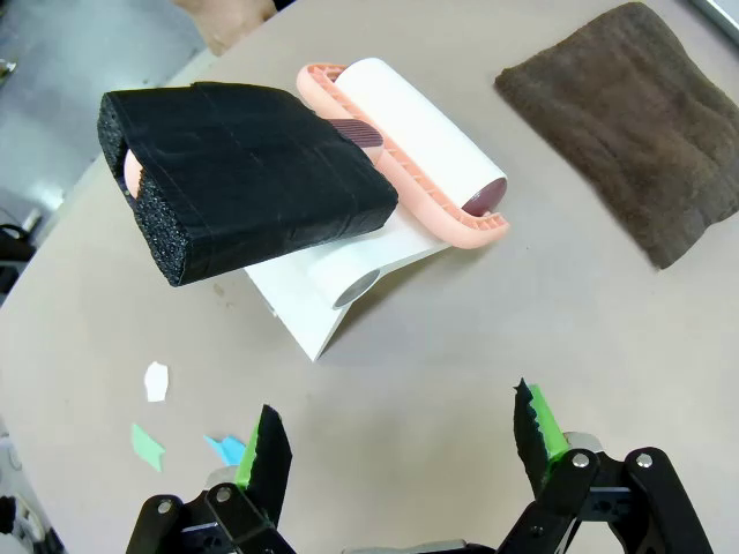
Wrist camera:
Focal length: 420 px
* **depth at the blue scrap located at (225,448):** 0.252 m
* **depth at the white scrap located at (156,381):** 0.265 m
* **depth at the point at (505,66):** 0.252 m
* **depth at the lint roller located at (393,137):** 0.186 m
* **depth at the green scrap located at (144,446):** 0.261 m
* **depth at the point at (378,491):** 0.235 m
